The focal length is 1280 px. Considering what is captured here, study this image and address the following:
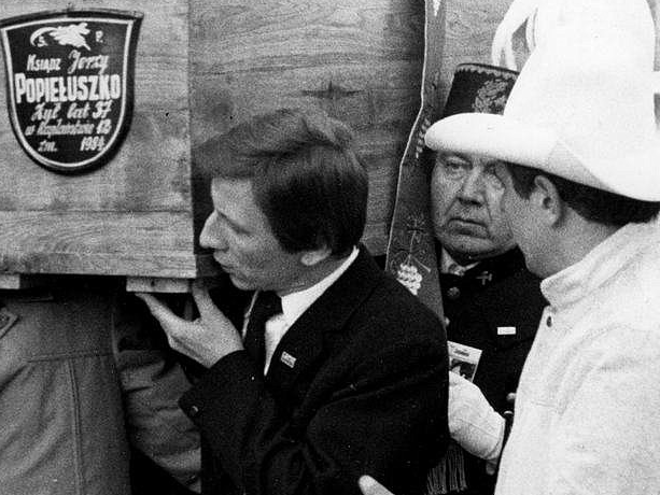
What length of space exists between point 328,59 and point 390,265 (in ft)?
1.66

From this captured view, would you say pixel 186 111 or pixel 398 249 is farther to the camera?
pixel 398 249

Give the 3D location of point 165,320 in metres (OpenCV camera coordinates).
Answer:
(-0.34, 0.15, 2.61)

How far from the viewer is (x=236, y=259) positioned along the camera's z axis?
243 cm

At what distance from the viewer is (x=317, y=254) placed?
2436 mm

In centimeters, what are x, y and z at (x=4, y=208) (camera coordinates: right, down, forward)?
(-70, -8, 273)

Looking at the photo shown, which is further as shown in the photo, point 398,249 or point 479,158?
point 398,249

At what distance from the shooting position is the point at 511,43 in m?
2.91

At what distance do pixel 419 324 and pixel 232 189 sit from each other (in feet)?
1.41

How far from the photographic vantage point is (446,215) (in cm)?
305

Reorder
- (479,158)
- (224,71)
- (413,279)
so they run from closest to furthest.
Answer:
(479,158), (224,71), (413,279)

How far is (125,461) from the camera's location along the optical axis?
299cm

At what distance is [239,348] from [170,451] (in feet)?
1.98

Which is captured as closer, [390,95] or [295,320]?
[295,320]

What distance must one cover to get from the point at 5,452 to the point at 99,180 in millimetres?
667

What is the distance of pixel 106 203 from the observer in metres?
2.63

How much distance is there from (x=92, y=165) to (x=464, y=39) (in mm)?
1051

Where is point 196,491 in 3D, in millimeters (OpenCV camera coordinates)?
(-320, 586, 3061)

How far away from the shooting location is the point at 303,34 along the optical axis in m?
2.70

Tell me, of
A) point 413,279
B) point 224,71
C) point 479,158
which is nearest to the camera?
point 479,158

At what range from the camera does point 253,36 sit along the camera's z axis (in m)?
2.59

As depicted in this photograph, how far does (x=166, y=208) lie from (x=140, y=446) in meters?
0.75

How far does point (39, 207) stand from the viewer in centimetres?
270
